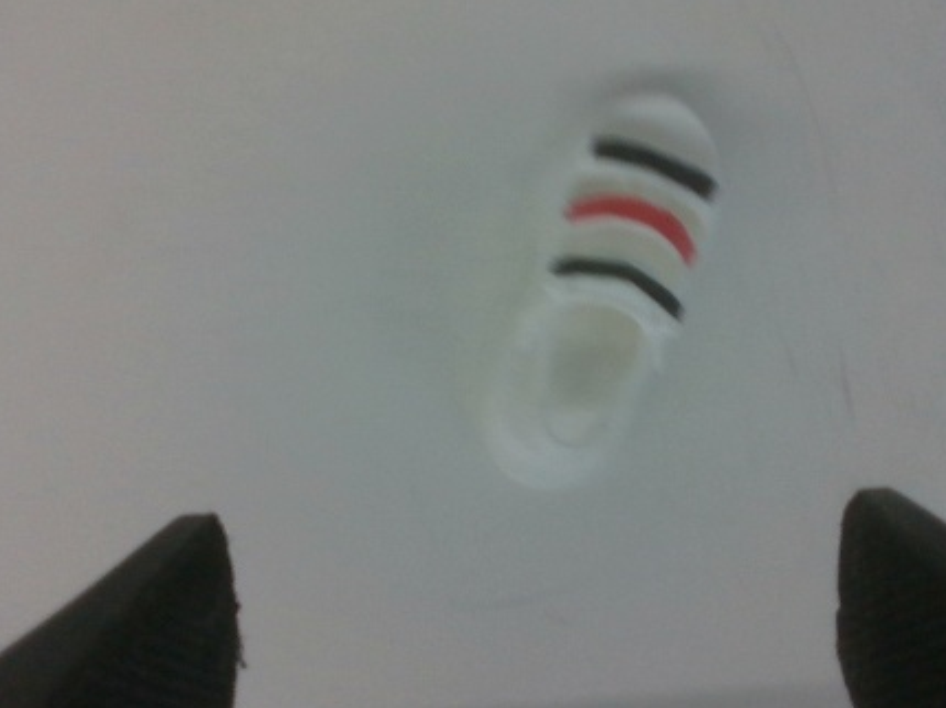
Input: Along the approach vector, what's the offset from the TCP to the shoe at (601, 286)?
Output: about 18.9 centimeters
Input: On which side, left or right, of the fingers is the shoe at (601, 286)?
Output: right
